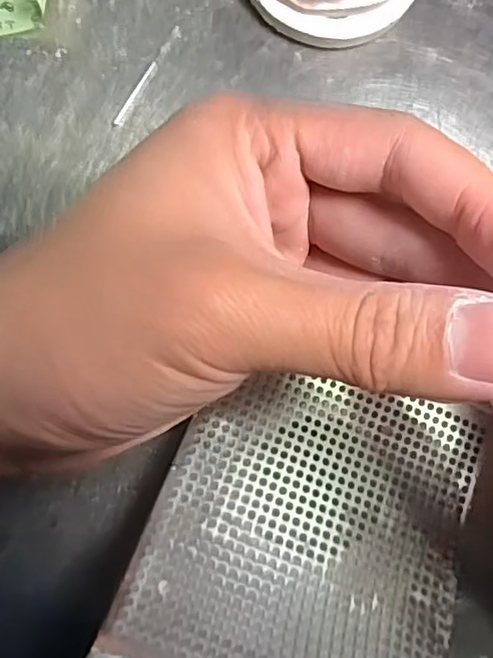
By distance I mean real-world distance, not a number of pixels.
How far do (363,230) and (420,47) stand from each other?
0.418 ft

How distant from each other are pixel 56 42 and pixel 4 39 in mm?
18

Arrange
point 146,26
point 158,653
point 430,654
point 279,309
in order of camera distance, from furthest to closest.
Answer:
point 146,26
point 430,654
point 158,653
point 279,309

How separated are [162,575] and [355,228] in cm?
11.0

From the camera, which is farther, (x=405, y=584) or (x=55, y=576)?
(x=55, y=576)

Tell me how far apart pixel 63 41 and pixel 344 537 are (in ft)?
0.638

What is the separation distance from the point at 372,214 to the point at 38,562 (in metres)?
0.167

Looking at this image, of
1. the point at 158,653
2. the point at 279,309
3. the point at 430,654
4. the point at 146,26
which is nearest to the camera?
the point at 279,309

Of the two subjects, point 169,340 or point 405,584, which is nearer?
point 169,340

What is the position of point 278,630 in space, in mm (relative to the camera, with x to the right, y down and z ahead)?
(9, 81, 183)

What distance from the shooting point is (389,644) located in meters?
0.190

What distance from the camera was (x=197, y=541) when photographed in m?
0.191

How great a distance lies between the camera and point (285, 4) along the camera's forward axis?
204mm

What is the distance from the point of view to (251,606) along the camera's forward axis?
184 mm

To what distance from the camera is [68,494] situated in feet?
0.728

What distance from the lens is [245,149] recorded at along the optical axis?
0.128 metres

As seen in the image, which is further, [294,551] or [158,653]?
[294,551]

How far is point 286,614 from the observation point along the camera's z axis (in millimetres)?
186

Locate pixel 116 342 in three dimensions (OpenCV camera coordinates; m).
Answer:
(-0.023, 0.002, 0.116)

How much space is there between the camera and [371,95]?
220mm

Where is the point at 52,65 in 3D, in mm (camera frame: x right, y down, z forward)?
(-69, -95, 216)

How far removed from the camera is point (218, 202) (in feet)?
0.412
